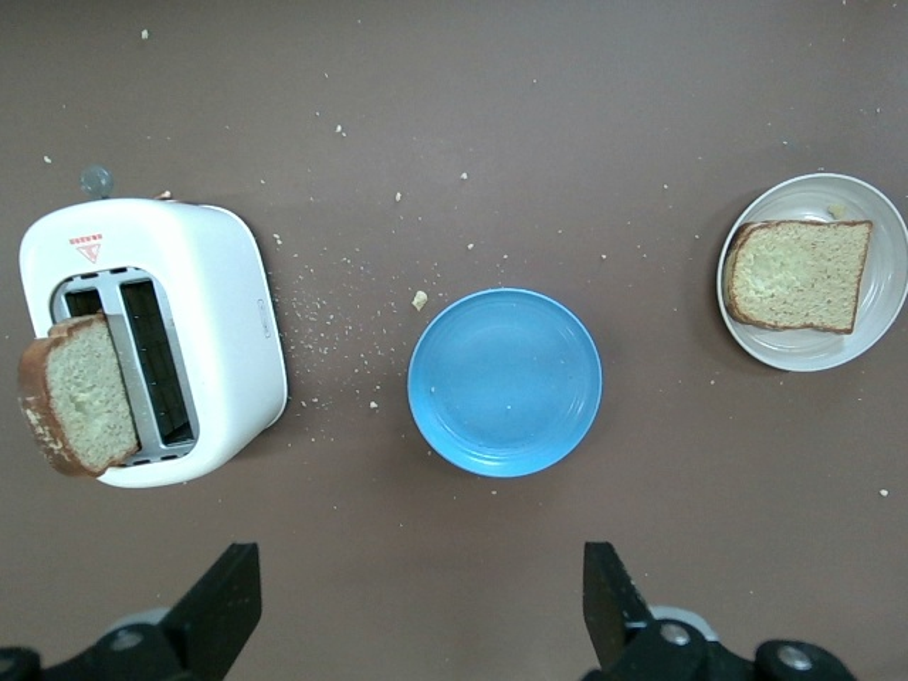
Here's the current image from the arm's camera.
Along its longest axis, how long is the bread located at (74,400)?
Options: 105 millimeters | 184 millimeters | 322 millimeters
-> 105 millimeters
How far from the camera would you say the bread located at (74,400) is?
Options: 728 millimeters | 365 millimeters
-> 365 millimeters
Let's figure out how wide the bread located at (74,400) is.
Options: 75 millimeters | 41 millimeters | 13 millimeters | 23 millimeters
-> 75 millimeters
